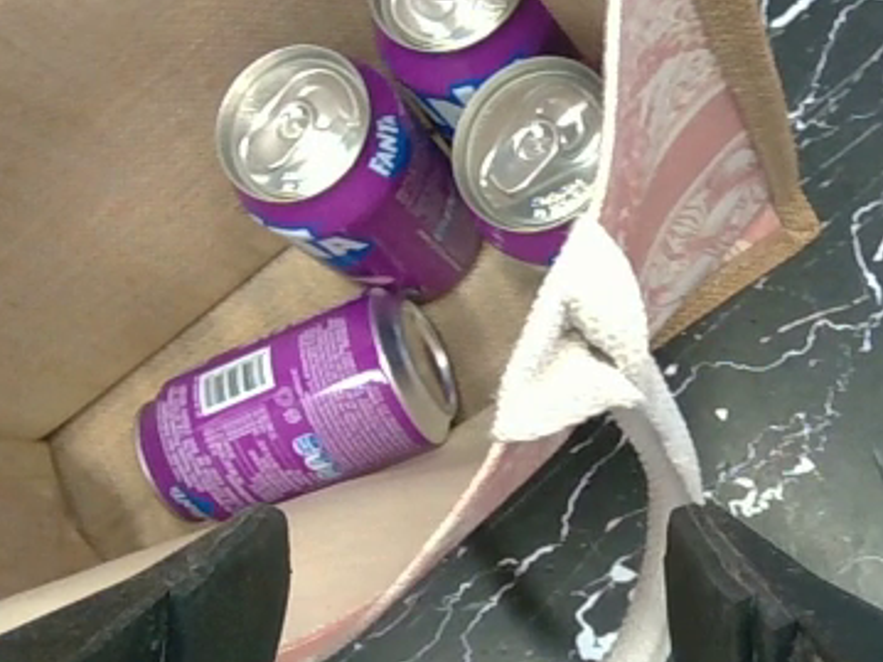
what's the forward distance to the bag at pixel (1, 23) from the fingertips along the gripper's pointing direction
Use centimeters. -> 17.6 centimeters
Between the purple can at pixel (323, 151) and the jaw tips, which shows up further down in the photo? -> the jaw tips
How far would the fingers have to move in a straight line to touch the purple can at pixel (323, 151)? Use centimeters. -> 19.7 centimeters
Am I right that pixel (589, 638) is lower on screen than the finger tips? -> yep
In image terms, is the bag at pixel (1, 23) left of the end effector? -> yep
